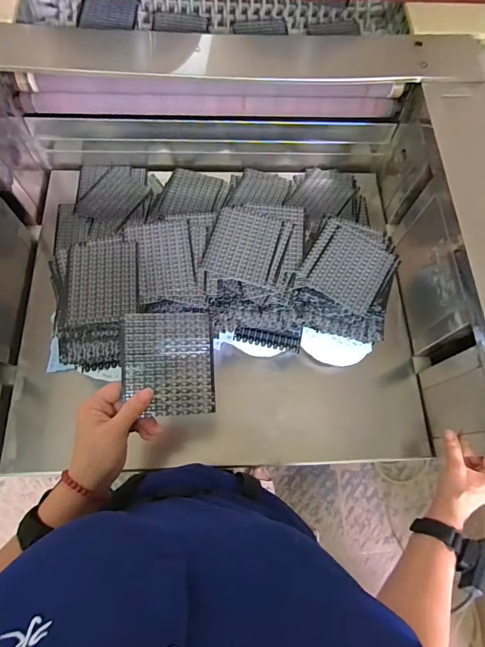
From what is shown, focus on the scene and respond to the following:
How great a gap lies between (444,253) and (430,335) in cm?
15.5

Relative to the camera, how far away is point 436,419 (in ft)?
2.121

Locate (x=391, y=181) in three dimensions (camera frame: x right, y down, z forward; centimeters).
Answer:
(29.8, -28.2, 77.2)

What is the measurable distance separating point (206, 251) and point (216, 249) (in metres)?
0.016

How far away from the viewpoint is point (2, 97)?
62.5cm

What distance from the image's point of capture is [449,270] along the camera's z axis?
578 mm

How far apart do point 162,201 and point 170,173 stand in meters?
0.075

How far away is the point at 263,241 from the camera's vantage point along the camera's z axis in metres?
0.591

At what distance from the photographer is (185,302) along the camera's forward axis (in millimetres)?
565

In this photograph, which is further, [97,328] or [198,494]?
[97,328]

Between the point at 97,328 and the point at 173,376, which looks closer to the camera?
the point at 173,376

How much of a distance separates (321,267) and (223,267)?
148 mm

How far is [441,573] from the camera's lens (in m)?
0.472

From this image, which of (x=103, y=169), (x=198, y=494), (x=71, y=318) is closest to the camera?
(x=198, y=494)

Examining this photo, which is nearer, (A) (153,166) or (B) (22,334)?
(B) (22,334)

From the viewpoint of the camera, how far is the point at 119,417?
412mm

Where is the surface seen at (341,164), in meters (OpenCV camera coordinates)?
(0.219, -0.354, 0.859)

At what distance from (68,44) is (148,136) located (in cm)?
23.7

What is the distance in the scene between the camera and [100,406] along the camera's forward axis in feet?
1.368

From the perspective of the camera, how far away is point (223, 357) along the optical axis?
719 millimetres

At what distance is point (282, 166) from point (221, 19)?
0.956 feet

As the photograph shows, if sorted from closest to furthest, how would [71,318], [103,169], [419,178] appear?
1. [71,318]
2. [419,178]
3. [103,169]

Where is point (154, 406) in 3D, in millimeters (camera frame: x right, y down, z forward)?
(-100, 94, 438)
